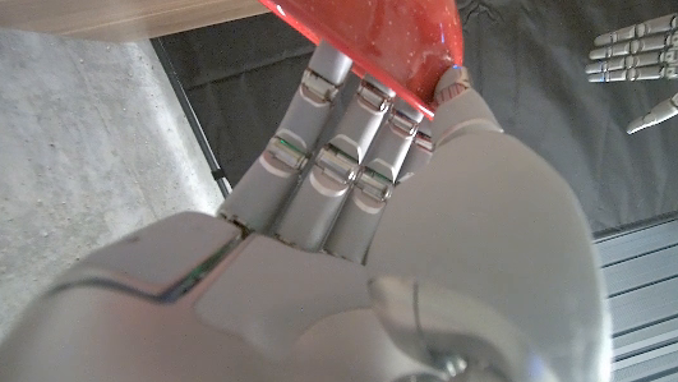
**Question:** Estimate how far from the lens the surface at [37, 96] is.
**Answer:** About 48.4 centimeters from the camera.

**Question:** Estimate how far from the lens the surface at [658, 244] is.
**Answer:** About 164.2 centimeters from the camera.

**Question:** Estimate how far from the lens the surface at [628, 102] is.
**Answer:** About 76.3 centimeters from the camera.

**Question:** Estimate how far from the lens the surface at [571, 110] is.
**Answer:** About 77.3 centimeters from the camera.

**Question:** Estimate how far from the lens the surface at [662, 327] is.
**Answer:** About 125.1 centimeters from the camera.

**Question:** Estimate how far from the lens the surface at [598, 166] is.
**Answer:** About 83.6 centimeters from the camera.

